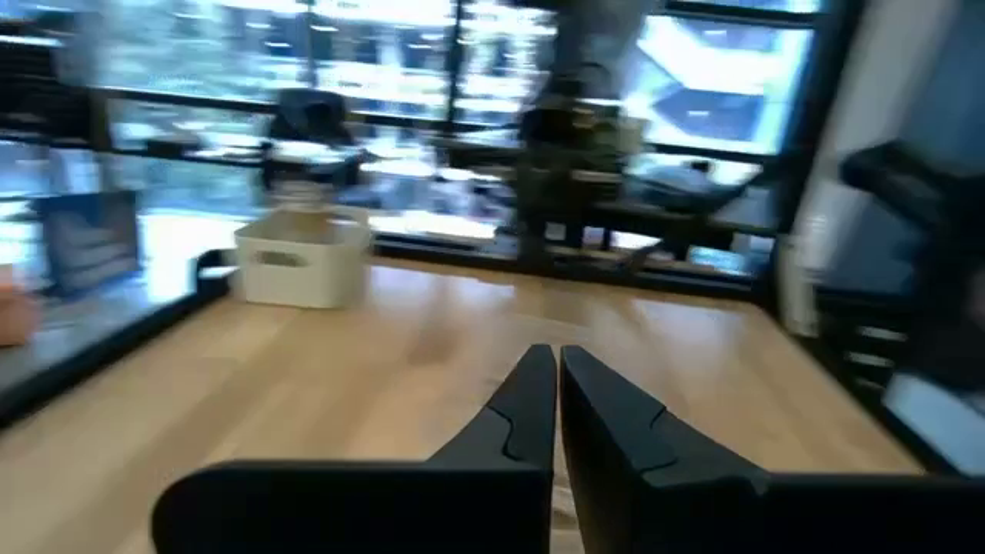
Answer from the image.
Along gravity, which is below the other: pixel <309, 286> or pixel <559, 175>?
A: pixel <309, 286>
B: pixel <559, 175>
A: pixel <309, 286>
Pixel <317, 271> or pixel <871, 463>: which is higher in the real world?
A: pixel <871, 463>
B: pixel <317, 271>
B: pixel <317, 271>
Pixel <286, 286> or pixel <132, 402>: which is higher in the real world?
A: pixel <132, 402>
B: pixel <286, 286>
B: pixel <286, 286>
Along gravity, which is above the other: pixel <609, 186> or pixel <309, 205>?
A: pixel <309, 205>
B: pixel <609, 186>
B: pixel <609, 186>
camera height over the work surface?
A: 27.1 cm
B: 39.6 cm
A: 27.1 cm
